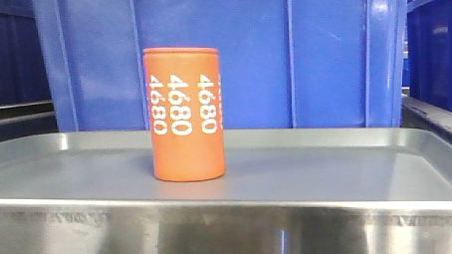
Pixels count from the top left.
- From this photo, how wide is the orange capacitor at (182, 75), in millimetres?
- I'd say 44 millimetres.
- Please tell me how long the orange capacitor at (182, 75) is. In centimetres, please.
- I'd guess 8.0 centimetres.
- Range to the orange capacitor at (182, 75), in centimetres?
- Approximately 28.8 centimetres.
